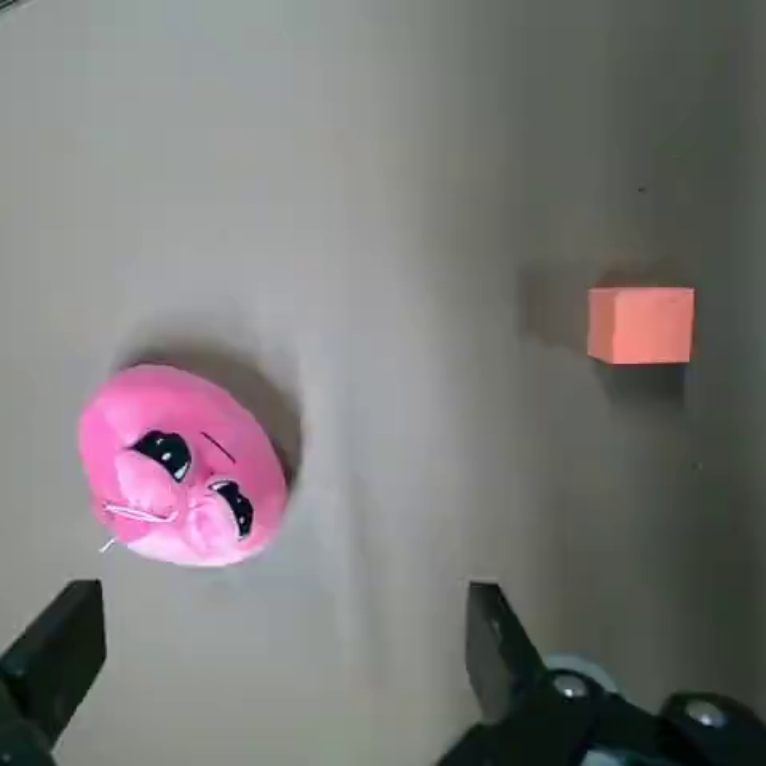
- How far do I shift left or right to line up with the pink plush?
A) right: 9.6 cm
B) left: 9.6 cm
- B
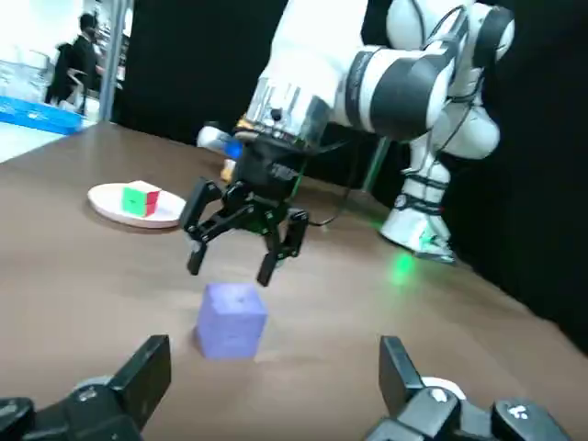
- How far do I shift left or right to line up with the purple block?
A) right: 6.2 cm
B) left: 6.2 cm
- B
